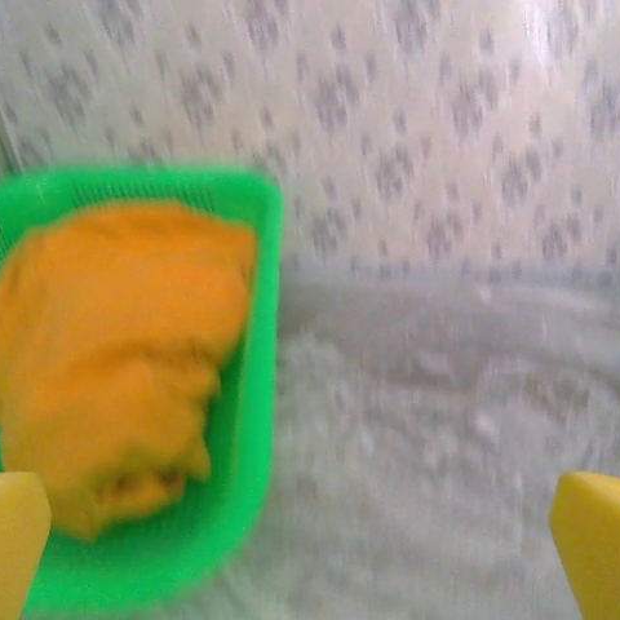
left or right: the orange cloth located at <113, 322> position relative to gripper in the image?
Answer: left
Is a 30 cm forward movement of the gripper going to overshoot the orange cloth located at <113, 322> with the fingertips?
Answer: yes
